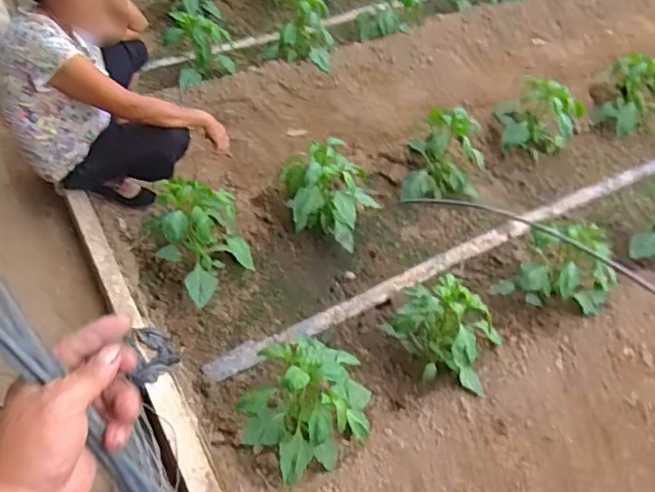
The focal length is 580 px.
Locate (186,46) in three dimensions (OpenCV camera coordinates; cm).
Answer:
(-59.9, -84.7, 244.9)

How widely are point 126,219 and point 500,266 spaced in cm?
124.5

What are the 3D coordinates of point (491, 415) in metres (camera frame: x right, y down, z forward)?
(0.431, 0.446, 1.574)

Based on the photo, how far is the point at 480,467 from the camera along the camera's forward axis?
150.6 cm

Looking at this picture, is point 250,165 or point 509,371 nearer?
point 509,371

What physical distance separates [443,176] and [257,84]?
2.887ft

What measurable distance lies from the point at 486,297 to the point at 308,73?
1.222m

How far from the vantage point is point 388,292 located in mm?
1879

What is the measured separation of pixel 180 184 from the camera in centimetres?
164.0

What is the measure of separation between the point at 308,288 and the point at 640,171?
1.332m

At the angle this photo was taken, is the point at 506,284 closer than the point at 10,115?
No

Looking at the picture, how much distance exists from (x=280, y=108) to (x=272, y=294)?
2.945 ft

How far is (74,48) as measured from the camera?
5.250 ft

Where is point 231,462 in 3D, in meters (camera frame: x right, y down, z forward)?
(-0.231, 0.521, 1.395)

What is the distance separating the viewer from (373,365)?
169.5cm

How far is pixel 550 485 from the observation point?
4.907 ft

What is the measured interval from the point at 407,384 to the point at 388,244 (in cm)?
52.8

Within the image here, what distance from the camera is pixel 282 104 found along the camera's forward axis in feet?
7.882

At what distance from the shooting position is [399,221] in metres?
2.064

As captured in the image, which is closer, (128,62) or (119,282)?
(119,282)

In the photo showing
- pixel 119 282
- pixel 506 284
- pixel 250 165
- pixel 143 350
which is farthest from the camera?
pixel 250 165

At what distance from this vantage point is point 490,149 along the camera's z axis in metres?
2.260

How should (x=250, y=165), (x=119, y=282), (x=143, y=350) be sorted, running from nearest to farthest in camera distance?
1. (x=143, y=350)
2. (x=119, y=282)
3. (x=250, y=165)
